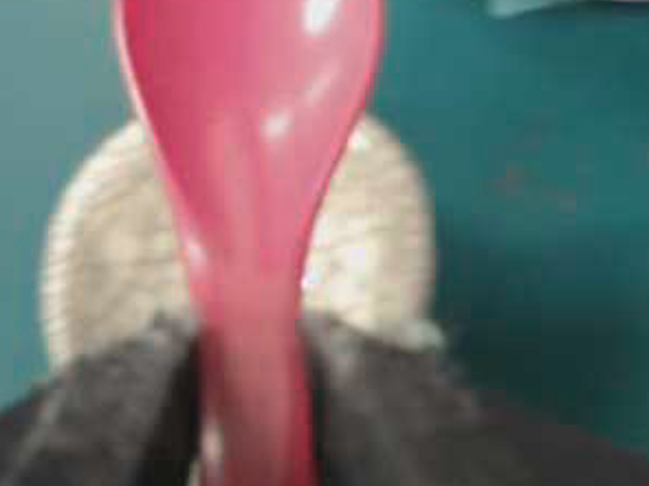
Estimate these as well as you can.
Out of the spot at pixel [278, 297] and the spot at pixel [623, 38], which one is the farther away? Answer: The spot at pixel [623, 38].
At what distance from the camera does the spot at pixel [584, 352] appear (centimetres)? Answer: 26cm.
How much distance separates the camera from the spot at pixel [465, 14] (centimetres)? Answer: 33cm.
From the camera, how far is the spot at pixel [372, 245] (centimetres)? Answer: 26cm.
